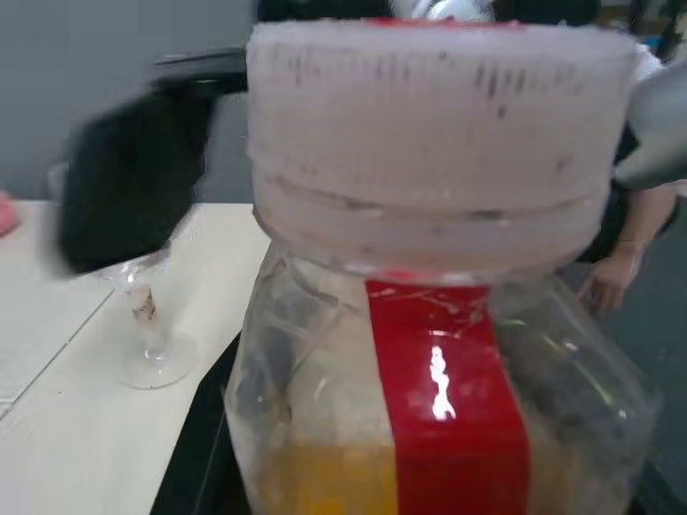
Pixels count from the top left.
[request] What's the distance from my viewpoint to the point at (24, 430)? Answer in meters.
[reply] 0.306 m.
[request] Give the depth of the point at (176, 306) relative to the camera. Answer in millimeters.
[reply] 423 mm.
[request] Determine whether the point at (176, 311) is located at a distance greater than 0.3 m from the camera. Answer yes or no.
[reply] Yes.
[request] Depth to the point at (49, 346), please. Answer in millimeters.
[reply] 383 mm.
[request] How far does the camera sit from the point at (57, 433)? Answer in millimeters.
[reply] 303 mm.
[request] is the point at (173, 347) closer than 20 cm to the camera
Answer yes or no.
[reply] No.
